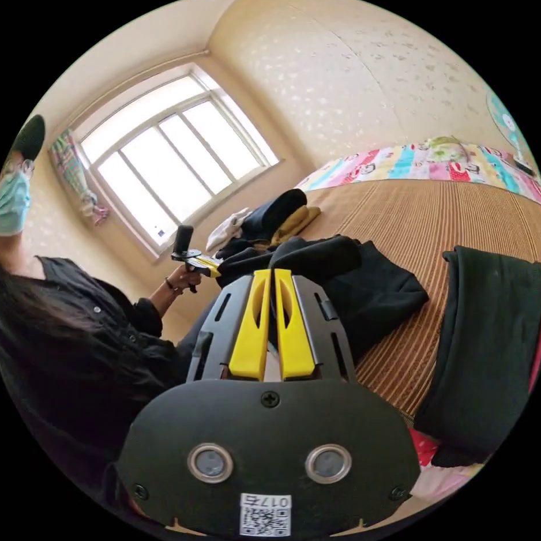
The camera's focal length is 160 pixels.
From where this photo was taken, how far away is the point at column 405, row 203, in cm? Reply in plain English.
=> The camera sees the point at column 405, row 203 at a depth of 46.1 cm.
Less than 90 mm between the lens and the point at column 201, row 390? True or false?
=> True
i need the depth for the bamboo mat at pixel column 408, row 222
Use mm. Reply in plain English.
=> The distance from the camera to the bamboo mat at pixel column 408, row 222 is 401 mm.
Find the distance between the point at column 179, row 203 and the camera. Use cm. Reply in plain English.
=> Looking through the camera, the point at column 179, row 203 is about 158.4 cm away.
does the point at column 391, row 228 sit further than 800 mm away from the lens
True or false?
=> False
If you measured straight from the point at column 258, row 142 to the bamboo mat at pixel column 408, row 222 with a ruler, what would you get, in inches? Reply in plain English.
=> From the point at column 258, row 142 to the bamboo mat at pixel column 408, row 222 it is 80.4 in.
